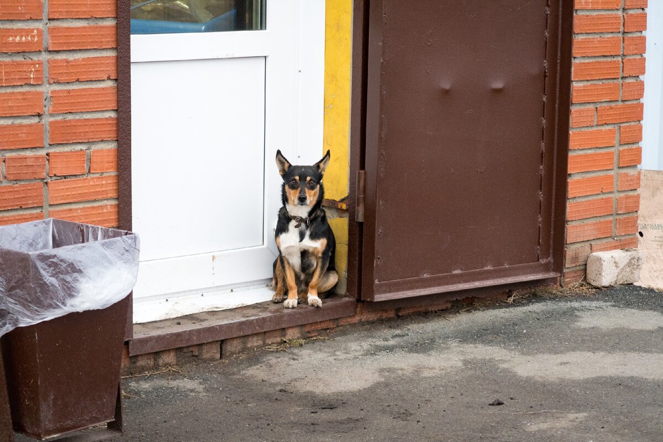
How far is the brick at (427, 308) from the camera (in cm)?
1139.1
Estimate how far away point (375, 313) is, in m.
11.016
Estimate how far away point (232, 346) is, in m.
9.758
